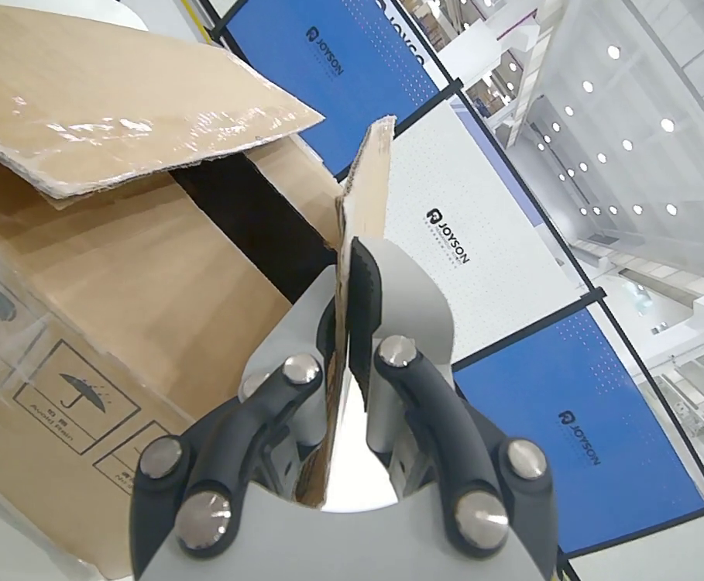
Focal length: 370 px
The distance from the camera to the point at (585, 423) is 2364 mm.
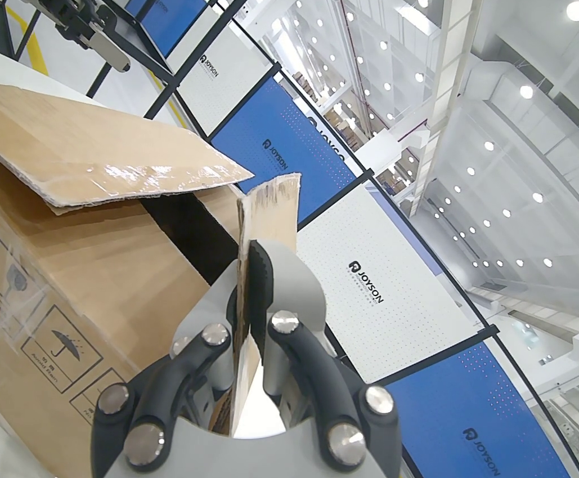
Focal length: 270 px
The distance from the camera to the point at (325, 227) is 2571 mm.
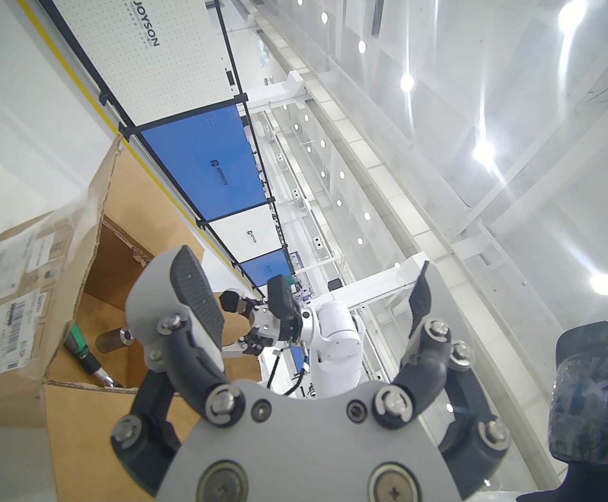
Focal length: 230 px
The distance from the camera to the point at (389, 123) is 6217 mm.
